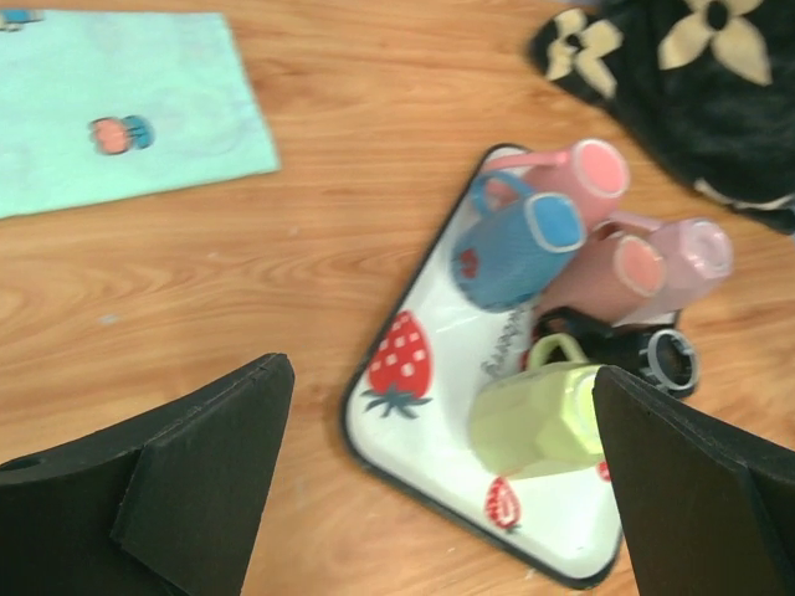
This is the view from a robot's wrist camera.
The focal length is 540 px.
Which side of the dotted pink mug located at (x=583, y=170) do I nudge, right or left, so it ends up closer to the middle of the image?
=> Right.
Which way should the dotted pink mug located at (x=583, y=170) slide to reach the farther side edge of the photo, left or right?
=> Left.
Starting from the middle of the photo, should the arm slide right or left to avoid the yellow mug located at (x=531, y=422)?
=> Left.
A horizontal line sweeps down the photo from the top edge. Which of the dotted pink mug located at (x=583, y=170) or the yellow mug located at (x=531, y=422) does it touch first?
=> The dotted pink mug.
Would panning the wrist camera slightly left bring the blue mug located at (x=524, y=239) nearer the image centre?
=> No.
Would the blue mug located at (x=524, y=239) have to move leftward in the picture to reach its centre?
=> Yes.
